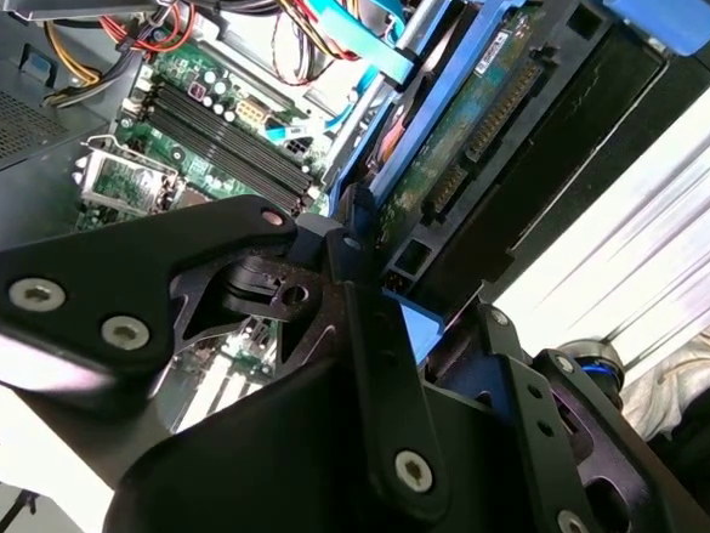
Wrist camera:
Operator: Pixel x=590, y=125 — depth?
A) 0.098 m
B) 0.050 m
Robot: A
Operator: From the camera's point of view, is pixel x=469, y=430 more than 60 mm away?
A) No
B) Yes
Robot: B
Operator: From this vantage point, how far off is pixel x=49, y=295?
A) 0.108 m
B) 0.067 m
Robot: B
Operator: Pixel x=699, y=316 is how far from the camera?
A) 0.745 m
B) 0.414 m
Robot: B
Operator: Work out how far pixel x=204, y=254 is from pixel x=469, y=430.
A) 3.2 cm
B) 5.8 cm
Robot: B
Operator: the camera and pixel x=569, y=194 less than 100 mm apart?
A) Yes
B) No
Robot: B
